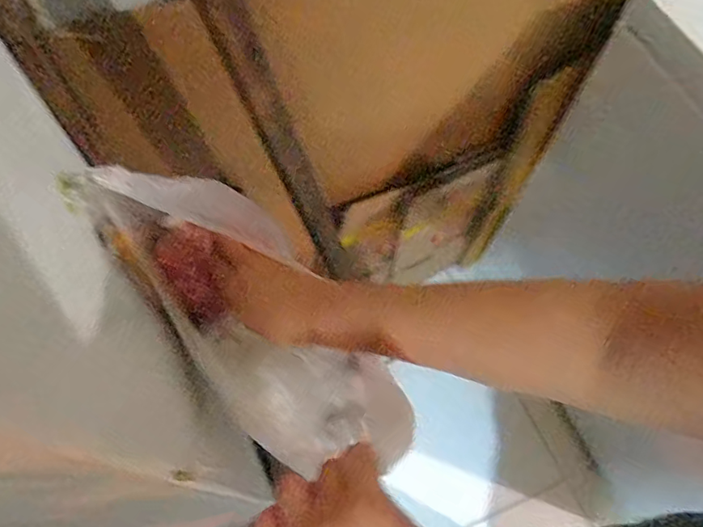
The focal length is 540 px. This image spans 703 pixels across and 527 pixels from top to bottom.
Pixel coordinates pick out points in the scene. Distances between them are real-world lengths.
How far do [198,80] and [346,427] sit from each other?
16.78 inches

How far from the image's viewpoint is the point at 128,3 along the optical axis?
1.738ft

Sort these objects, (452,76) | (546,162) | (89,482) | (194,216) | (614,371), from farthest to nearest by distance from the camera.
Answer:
(546,162)
(452,76)
(89,482)
(194,216)
(614,371)

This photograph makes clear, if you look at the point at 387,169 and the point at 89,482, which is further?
the point at 387,169

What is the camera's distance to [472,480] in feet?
4.00

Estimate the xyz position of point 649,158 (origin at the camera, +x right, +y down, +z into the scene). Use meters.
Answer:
(0.493, -0.175, 0.918)

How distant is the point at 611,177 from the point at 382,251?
18.26 inches

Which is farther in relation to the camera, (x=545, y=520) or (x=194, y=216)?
(x=545, y=520)

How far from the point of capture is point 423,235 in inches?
46.92

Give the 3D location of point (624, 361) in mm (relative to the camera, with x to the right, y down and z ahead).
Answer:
(177, 64, 359)

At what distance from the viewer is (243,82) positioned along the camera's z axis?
504 millimetres

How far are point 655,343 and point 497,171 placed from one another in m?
0.73

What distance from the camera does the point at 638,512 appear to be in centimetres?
112.5

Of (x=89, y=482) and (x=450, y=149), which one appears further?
(x=450, y=149)

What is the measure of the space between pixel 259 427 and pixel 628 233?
0.92m

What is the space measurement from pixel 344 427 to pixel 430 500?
794 millimetres

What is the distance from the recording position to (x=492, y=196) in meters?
1.11

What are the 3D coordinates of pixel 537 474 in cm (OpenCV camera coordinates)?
(40.3, 46.0, 118.9)

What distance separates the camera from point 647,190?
998 mm

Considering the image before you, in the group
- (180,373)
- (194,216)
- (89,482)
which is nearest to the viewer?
(194,216)

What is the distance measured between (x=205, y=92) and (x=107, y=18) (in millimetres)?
133

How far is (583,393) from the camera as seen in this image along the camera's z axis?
373 millimetres

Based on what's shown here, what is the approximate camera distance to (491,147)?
1.00 m
